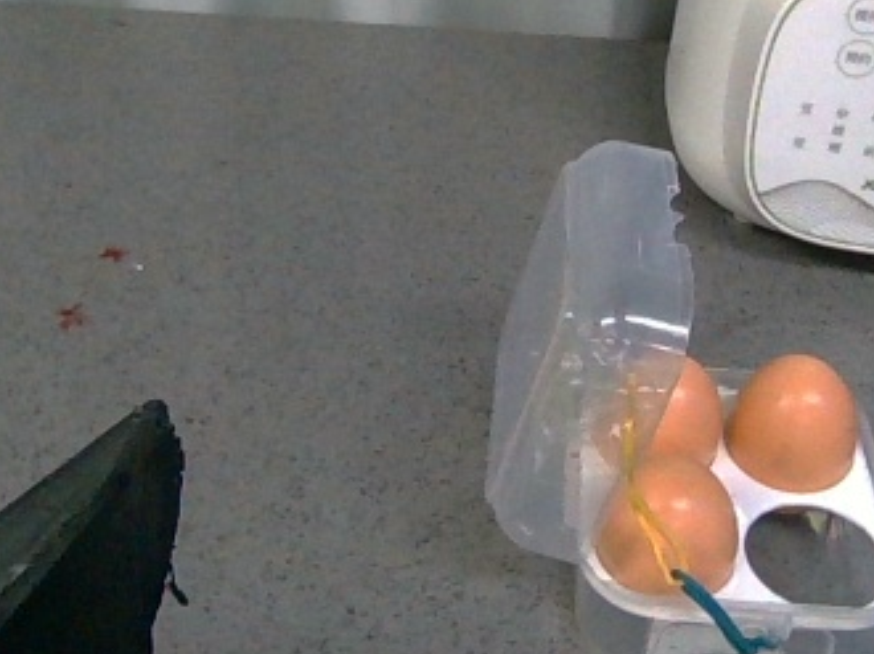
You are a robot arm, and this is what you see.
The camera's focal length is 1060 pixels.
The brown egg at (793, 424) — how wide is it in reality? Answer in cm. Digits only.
3.8

